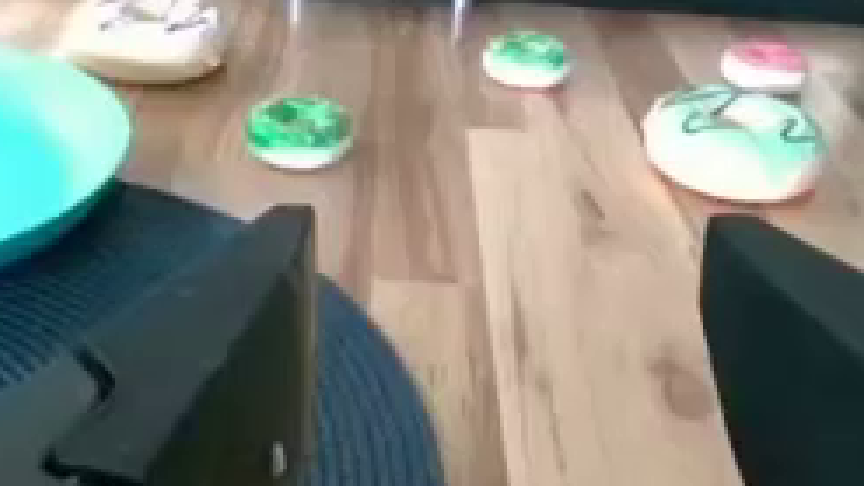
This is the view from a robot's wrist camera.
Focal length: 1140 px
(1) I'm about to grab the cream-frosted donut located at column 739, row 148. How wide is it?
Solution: 3.4 in.
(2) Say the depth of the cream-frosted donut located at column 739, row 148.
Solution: 21.2 in.
